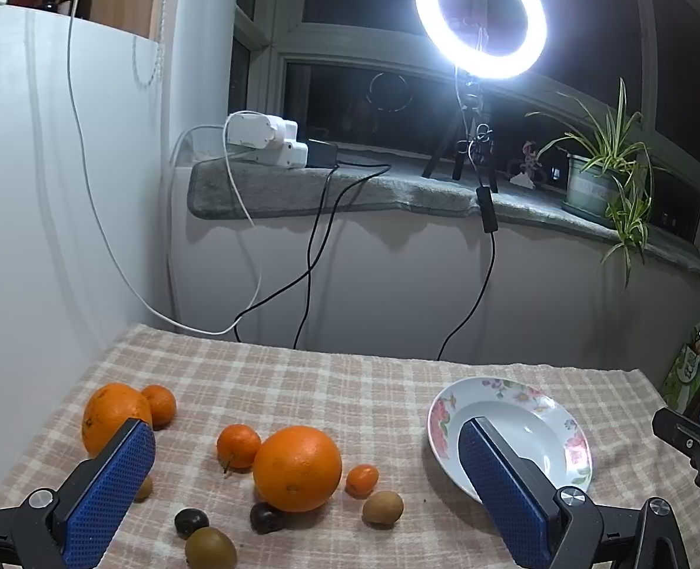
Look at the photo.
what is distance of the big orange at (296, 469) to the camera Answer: Seen from the camera, the big orange at (296, 469) lies at a depth of 0.213 metres.
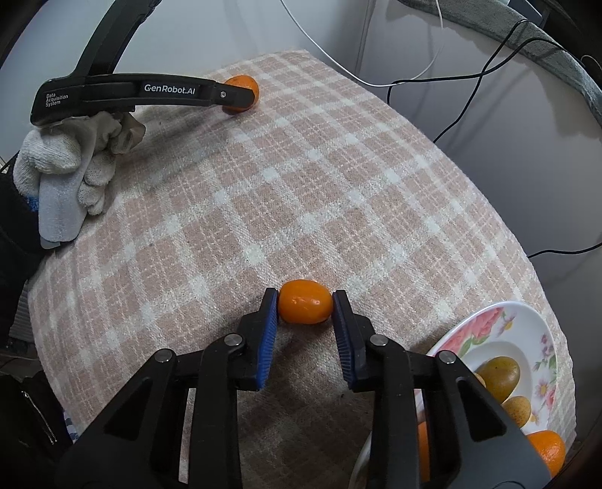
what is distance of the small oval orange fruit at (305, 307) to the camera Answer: Seen from the camera, the small oval orange fruit at (305, 307) lies at a depth of 0.108 metres.
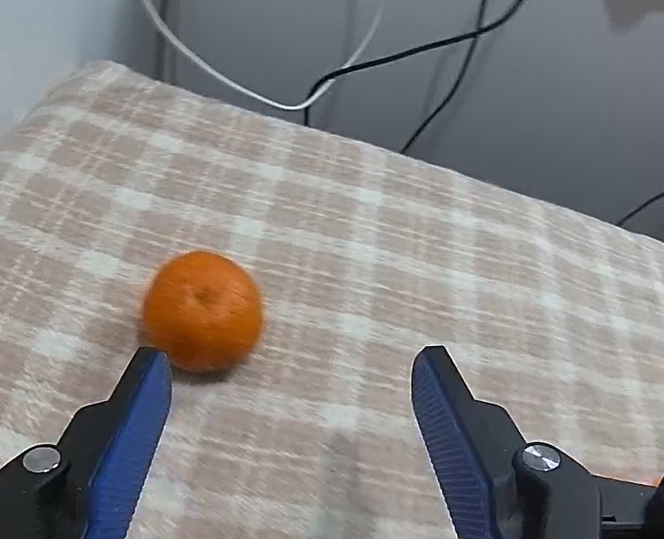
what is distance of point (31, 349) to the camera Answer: Seen from the camera, point (31, 349) lies at a depth of 0.151 metres.
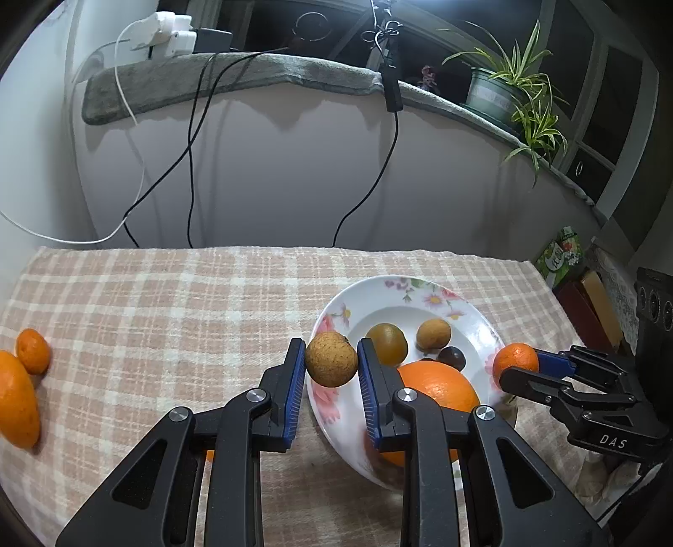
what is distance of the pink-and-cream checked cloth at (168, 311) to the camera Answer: Seen from the camera, the pink-and-cream checked cloth at (168, 311) lies at a depth of 0.182 metres.
